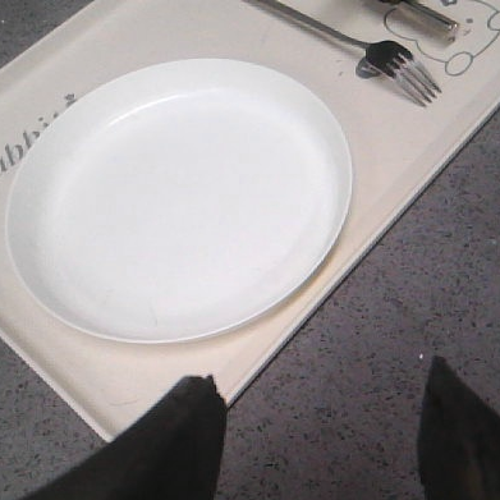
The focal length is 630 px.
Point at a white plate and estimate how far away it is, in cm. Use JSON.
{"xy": [180, 201], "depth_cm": 34.9}
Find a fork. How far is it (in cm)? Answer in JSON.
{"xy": [388, 58], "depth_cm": 37.7}
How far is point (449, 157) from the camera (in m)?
0.34
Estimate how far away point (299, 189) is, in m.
0.34
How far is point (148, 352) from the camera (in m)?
0.31
